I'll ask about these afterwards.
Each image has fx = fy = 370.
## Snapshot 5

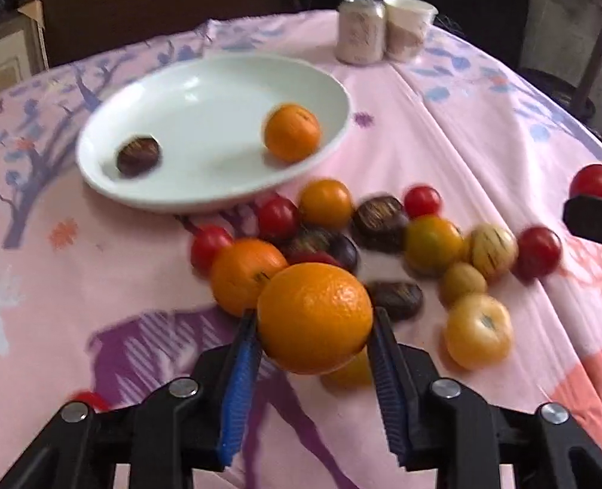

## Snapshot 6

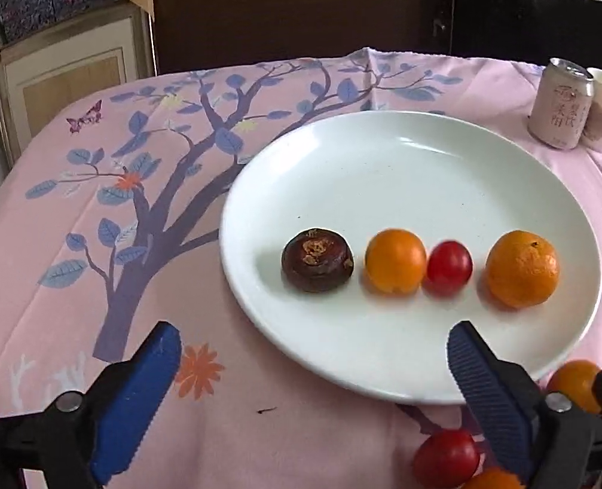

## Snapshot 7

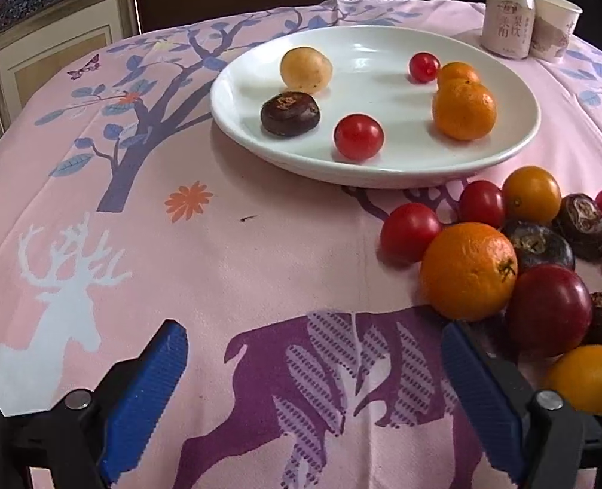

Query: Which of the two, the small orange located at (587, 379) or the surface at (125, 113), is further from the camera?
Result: surface at (125, 113)
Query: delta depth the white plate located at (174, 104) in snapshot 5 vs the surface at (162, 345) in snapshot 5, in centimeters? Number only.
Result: 15.9
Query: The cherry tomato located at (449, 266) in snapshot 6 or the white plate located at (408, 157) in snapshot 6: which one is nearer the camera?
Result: cherry tomato
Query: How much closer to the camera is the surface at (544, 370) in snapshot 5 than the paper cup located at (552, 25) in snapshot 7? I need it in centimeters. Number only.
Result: 12.7
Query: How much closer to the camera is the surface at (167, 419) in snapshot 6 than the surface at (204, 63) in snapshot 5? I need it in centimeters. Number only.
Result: 21.2
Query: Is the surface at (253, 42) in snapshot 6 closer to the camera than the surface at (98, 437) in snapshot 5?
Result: No
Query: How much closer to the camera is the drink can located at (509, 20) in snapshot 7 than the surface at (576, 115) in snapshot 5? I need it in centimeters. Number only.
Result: 37.7
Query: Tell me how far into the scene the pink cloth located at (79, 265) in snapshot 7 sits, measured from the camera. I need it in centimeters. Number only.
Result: 20.1
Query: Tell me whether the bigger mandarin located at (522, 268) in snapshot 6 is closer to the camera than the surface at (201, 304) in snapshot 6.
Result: Yes
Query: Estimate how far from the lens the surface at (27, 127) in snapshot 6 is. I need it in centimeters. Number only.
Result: 94.7
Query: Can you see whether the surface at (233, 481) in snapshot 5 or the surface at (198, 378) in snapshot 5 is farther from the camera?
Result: surface at (233, 481) in snapshot 5
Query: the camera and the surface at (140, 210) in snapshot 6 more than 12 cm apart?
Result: Yes
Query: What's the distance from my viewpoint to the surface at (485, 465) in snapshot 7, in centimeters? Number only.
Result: 11.7
